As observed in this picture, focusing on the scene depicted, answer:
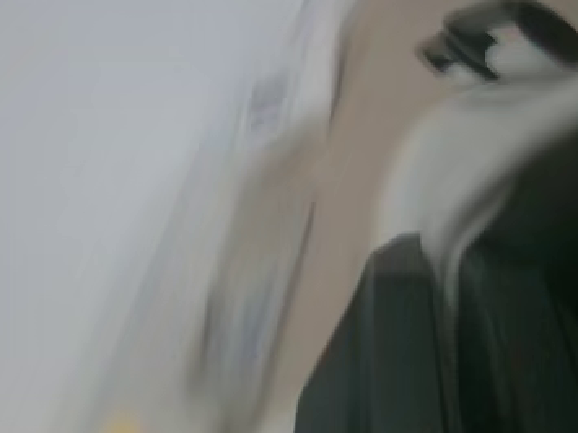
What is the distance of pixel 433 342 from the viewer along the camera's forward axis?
0.065 meters

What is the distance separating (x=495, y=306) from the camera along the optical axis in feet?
0.222

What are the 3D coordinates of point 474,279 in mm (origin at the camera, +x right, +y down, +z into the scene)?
(22, 7, 72)

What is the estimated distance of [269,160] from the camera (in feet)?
1.870

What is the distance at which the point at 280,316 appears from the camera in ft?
1.380

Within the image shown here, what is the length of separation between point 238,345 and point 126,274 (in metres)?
0.178

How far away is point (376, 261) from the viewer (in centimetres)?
7.8

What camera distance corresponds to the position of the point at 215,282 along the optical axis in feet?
1.715

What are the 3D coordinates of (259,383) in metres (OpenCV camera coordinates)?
(-0.017, 0.103, 0.400)

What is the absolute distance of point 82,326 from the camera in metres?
0.553

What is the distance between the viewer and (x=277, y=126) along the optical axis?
0.584 m

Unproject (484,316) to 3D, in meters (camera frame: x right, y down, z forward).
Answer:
(0.021, 0.011, 0.067)

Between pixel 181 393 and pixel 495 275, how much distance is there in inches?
14.96

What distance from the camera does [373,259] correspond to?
0.079 m
